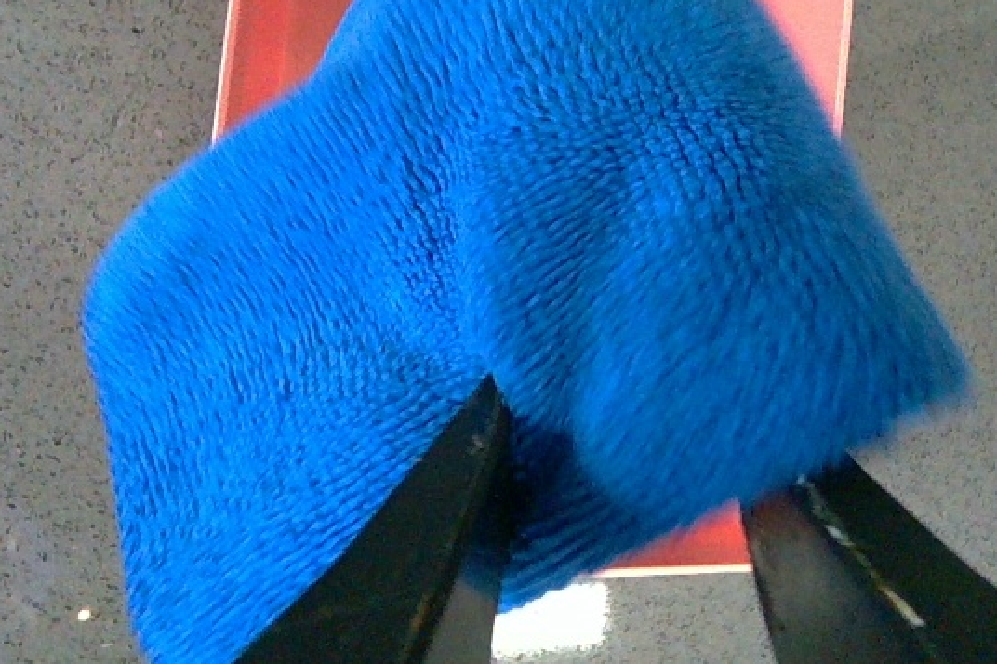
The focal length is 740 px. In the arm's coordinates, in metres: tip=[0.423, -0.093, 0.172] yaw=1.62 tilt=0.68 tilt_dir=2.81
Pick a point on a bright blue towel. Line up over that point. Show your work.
Bright blue towel: at (512, 276)
Where the gripper would land: (605, 394)
Offset right in the image ≈ -0.014 m
Offset up in the image ≈ 0.016 m
Image right, in the arm's axes = (cos(yaw), sin(yaw)) = (cos(1.62), sin(1.62)) = (-0.049, 0.999)
Image up, in the arm's axes = (-sin(yaw), cos(yaw)) = (-0.999, -0.049)
Move = offset right × image right + offset up × image up = -0.014 × (-0.049, 0.999) + 0.016 × (-0.999, -0.049) = (-0.015, -0.015) m
Target = tip + move = (0.423, -0.093) + (-0.015, -0.015) = (0.408, -0.108) m
Length of the move = √((-0.015)² + (-0.015)²) = 0.021 m
Already lined up (within 0.02 m)? 0.021 ≥ 0.02, so no
